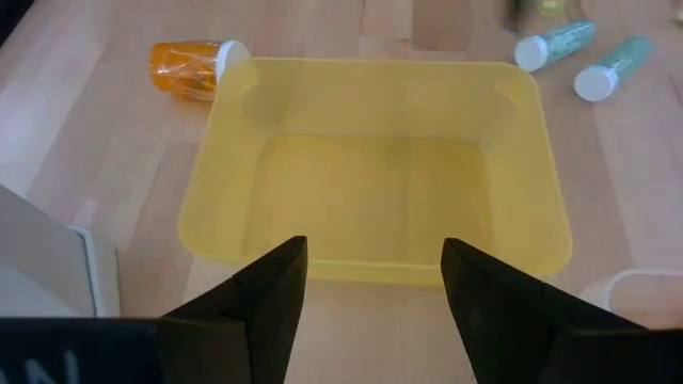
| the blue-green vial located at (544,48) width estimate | 0.9 inches |
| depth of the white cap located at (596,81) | 10.2 inches |
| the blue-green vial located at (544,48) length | 2.8 inches |
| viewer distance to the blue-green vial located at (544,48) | 10.5 inches |
